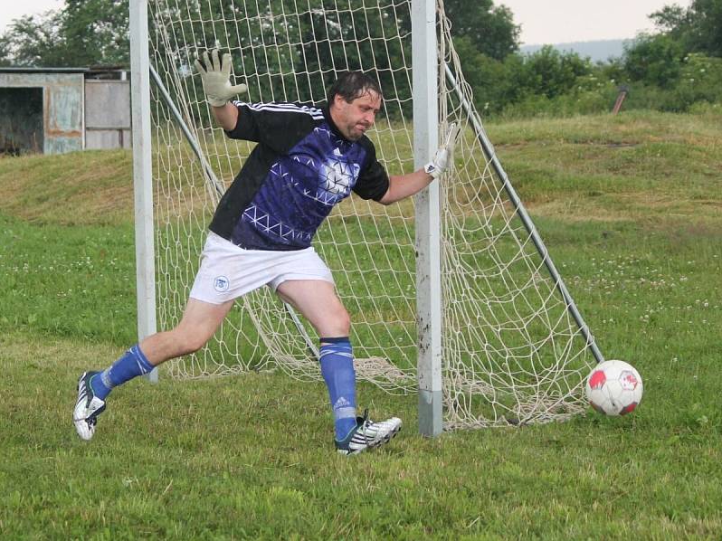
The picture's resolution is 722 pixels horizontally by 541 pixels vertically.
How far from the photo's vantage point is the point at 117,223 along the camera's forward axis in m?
19.8

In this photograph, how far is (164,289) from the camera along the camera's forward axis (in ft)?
28.3

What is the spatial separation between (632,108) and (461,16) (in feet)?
144

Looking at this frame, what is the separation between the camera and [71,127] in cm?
3316

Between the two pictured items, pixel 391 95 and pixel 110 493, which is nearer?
pixel 110 493

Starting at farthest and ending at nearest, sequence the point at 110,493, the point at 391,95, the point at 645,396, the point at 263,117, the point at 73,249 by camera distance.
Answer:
the point at 73,249
the point at 391,95
the point at 645,396
the point at 263,117
the point at 110,493

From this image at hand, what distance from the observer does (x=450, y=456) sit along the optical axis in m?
5.28

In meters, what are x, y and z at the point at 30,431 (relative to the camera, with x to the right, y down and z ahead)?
(-1.77, 0.86, 5.78)

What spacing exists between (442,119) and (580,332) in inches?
65.8

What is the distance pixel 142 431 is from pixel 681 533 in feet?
9.77

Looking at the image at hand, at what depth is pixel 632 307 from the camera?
10109 mm

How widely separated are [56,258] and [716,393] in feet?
32.2

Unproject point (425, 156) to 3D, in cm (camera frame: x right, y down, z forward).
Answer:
(34, -60, 571)

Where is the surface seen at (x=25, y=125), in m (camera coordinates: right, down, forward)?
(-11.02, -4.78, 35.53)

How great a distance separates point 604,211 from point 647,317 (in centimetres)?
803

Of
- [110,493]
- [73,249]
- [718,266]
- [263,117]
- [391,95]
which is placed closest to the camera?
[110,493]

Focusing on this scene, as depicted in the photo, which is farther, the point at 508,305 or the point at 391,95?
the point at 508,305

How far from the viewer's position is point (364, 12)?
713cm

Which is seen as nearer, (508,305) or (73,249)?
(508,305)

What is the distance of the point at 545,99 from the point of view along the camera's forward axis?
39.8m

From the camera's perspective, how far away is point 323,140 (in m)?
5.42

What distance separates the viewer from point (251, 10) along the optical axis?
7.94 meters

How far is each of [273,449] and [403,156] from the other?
12.0ft
